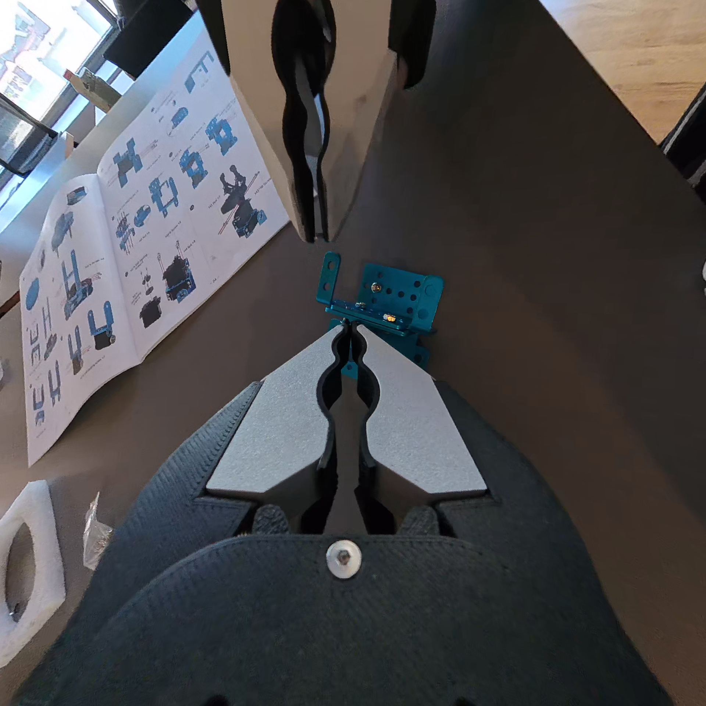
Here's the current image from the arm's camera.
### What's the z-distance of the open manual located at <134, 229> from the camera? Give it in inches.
~11.7 inches

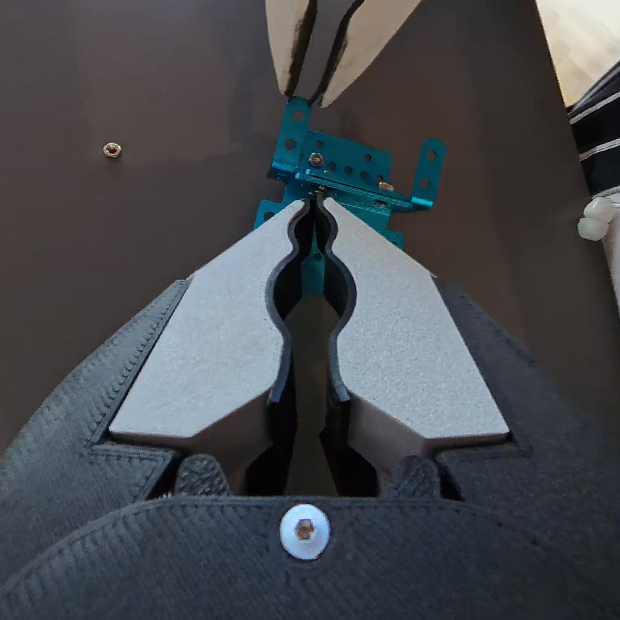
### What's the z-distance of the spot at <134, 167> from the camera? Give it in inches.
~6.0 inches

